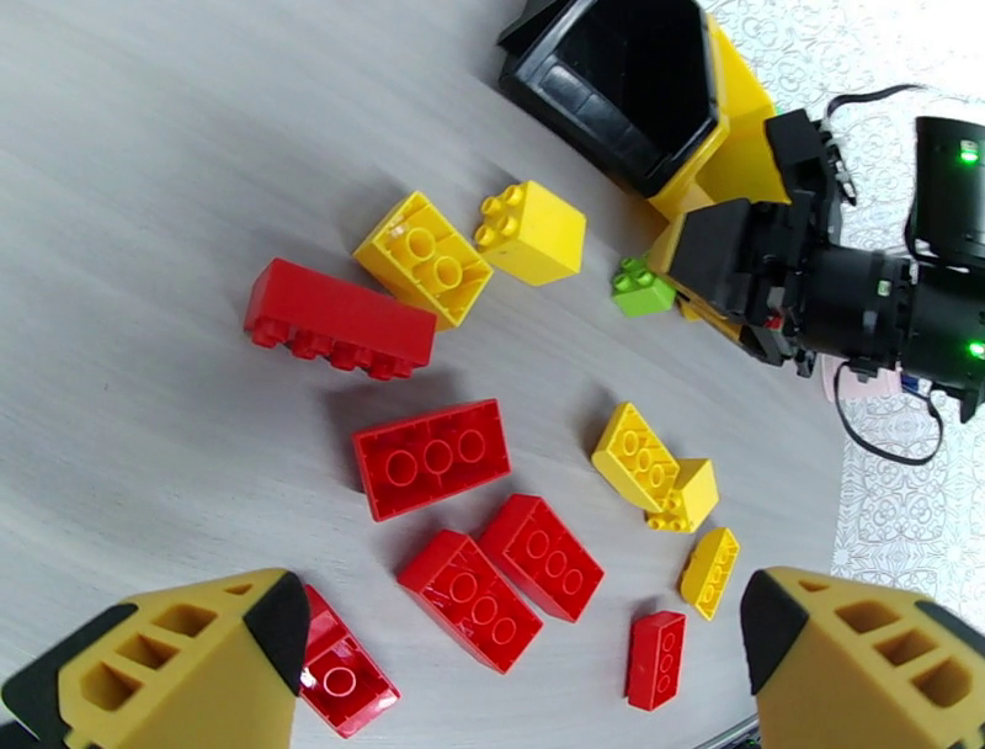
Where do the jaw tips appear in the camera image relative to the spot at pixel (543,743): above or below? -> Above.
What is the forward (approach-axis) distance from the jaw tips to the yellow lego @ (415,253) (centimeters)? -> 14.4 cm.
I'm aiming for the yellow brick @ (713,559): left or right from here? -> Right.
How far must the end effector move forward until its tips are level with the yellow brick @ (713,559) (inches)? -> 6.6 in.
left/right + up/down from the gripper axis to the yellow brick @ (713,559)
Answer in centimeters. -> Right 14.4 cm and down 18.7 cm.
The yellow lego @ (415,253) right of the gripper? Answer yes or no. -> No.
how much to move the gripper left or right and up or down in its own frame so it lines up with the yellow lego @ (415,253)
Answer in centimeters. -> Left 3.9 cm and up 3.1 cm.
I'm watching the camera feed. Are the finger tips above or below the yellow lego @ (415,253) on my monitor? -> Below.
